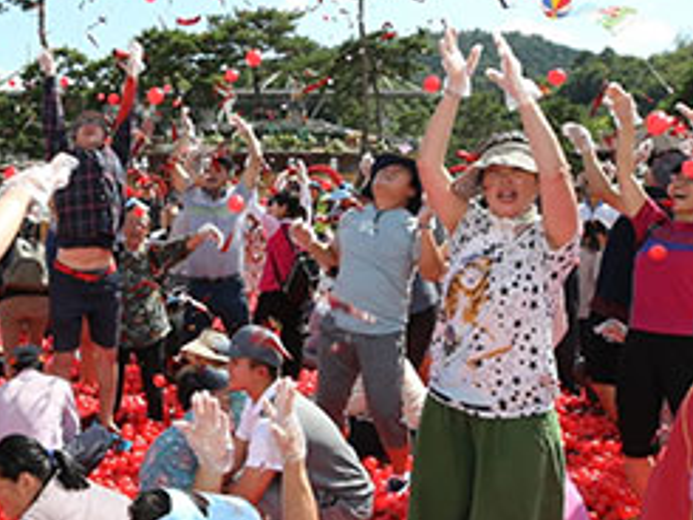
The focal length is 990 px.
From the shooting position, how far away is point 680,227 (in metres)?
5.32

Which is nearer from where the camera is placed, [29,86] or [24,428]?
[24,428]

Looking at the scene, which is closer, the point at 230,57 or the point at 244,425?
the point at 244,425

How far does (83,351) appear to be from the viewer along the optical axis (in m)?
7.85

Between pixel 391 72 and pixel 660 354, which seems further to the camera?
pixel 391 72

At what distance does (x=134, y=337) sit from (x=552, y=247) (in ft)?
14.0

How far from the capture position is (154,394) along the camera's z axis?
751 centimetres

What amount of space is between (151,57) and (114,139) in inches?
1469

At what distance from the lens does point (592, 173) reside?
490 cm

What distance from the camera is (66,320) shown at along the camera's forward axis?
648 cm

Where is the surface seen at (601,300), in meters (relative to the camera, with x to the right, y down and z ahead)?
(1.53, 0.26, 6.22)

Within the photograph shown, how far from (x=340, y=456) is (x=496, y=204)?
176cm

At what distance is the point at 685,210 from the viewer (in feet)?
17.4

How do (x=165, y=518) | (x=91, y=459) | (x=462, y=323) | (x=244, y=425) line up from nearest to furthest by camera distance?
1. (x=165, y=518)
2. (x=462, y=323)
3. (x=244, y=425)
4. (x=91, y=459)

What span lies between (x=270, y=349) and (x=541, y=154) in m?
1.86

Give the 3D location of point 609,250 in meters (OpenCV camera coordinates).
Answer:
(1.56, -0.04, 6.16)

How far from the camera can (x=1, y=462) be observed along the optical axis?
3880 mm

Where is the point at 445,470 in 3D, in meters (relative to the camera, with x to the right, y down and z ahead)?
(0.40, 0.86, 4.04)

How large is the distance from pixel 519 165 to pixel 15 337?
18.1 feet

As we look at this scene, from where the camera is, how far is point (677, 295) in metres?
5.16

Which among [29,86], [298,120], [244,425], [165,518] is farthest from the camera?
[298,120]

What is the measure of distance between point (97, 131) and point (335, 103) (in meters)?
55.1

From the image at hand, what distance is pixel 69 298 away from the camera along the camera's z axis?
253 inches
